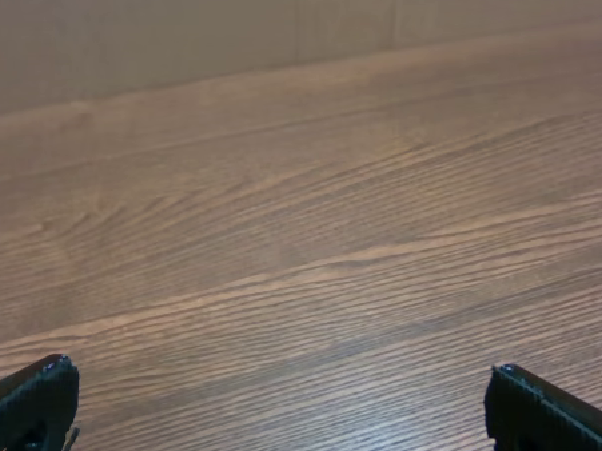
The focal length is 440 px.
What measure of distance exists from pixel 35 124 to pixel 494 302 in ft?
1.722

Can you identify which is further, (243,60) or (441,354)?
(243,60)

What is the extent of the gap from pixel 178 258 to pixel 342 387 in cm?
15.9

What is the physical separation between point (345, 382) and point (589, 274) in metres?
0.196

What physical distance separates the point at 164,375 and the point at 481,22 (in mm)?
685

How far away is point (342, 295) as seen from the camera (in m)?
0.302

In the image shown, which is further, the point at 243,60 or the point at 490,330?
the point at 243,60

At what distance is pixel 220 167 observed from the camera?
425 millimetres

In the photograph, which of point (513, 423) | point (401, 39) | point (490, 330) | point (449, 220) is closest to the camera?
point (513, 423)

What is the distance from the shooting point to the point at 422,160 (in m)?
0.426

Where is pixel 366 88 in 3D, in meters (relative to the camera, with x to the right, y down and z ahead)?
(0.082, -0.173, 0.551)

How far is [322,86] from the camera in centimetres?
56.2

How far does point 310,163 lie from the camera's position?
427mm

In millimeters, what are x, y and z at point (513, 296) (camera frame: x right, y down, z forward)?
(144, 49, 298)

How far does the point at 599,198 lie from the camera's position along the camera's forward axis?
1.233 ft

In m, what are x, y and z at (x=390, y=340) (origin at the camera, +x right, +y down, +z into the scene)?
(0.056, 0.072, 0.273)

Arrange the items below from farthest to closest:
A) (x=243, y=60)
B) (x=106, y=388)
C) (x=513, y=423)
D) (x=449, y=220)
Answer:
1. (x=243, y=60)
2. (x=449, y=220)
3. (x=106, y=388)
4. (x=513, y=423)

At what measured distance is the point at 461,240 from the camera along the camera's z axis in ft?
1.116

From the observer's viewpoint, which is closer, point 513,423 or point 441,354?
point 513,423

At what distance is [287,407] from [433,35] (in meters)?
0.611

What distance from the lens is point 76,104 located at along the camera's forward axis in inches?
21.40

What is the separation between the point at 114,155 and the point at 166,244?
164 millimetres

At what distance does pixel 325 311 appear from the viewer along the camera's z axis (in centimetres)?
29.1
